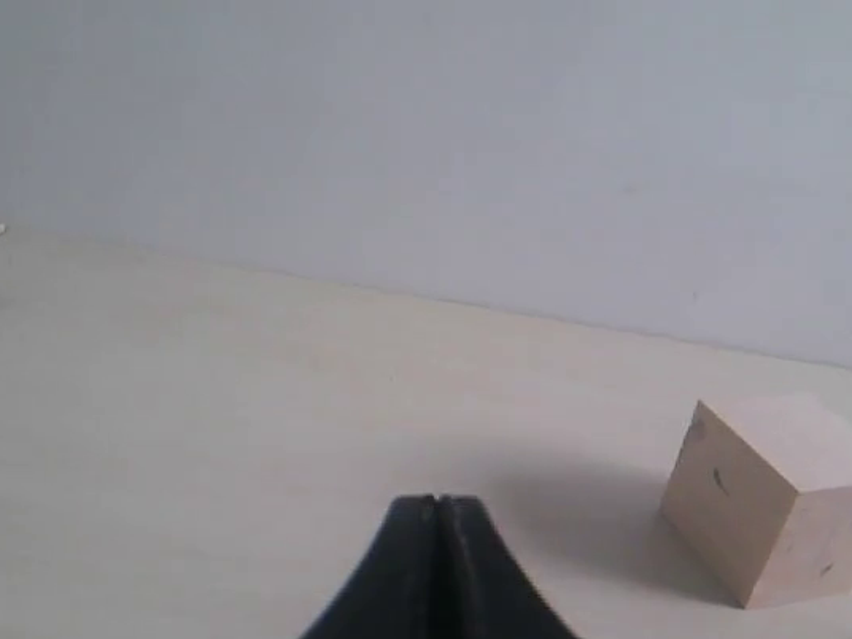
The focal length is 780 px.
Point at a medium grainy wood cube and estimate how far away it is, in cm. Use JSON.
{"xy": [779, 493], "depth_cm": 38.9}
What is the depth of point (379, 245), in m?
0.68
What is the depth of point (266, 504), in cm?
42.6
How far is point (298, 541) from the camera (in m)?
0.41
